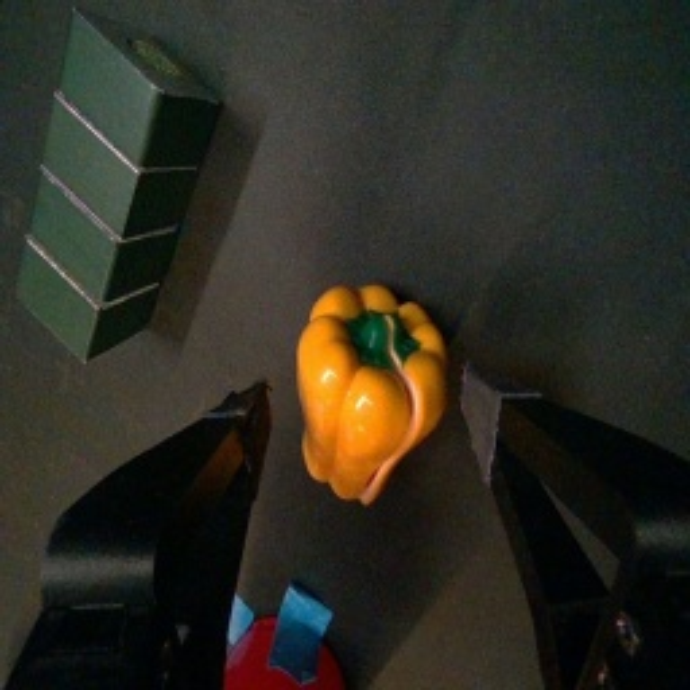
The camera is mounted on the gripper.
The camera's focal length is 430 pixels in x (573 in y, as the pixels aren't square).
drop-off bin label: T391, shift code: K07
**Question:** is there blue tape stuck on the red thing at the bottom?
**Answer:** Yes, there's blue tape on the red object at the bottom edge.

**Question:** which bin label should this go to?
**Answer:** Bin T391.

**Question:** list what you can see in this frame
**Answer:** An orange-yellow bell pepper with a green top, a dark green block with light lines, a red rounded object with blue tape, and two black gripper fingers.

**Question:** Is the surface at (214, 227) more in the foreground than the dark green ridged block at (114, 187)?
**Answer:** Nope

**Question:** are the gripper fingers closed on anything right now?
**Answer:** No, they're open.

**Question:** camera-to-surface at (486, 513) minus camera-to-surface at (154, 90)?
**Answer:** 4.9 cm

